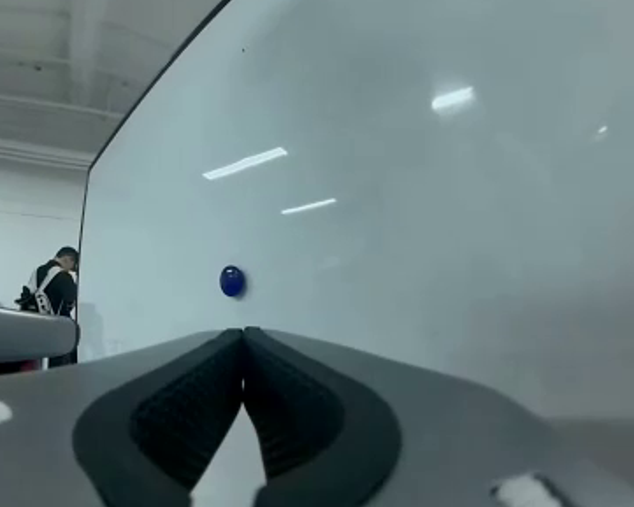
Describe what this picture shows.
A dark two-fingered gripper points toward a large glossy whiteboard with a round blue magnet on it, while a person in dark clothing stands at the far left.

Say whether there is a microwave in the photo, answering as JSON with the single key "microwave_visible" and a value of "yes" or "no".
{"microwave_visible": "no"}

Please tell me the depth of the spot at [466, 367] as seen from the camera. Answer in centimetres. Return JSON.
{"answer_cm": 15.0}

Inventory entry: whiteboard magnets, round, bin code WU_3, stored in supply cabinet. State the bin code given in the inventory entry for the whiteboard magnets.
The bin code for the whiteboard magnets is WU_3.

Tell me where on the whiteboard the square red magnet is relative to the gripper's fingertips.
Just above them, but it's round and blue.

Tell which is farther away: the spot at [432, 35] or the spot at [129, 251]. Return JSON.
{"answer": "spot at [129, 251]"}

Depth of the magnet @ [230, 283] from the viewer, in centimetres? Return JSON.
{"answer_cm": 24.4}

Tell me how far into the scene the spot at [403, 353] sits, measured from the camera. Answer in centimetres. Return JSON.
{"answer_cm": 17.0}

